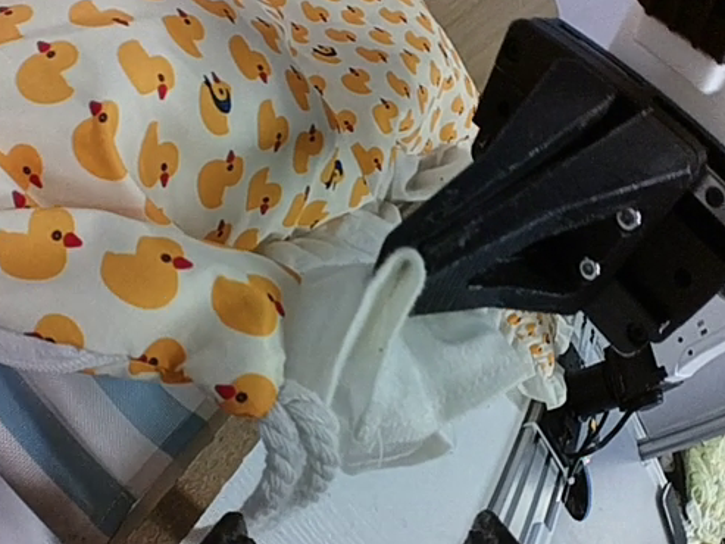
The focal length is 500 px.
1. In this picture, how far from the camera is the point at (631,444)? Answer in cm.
Roughly 71.6 centimeters
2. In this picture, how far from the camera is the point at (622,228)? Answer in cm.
Roughly 11.9 centimeters
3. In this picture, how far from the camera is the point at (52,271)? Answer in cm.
Roughly 7.6 centimeters
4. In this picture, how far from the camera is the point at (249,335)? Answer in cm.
Roughly 9.0 centimeters
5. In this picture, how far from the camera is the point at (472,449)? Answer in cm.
Roughly 43.5 centimeters
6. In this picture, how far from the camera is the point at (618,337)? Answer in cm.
Roughly 14.5 centimeters
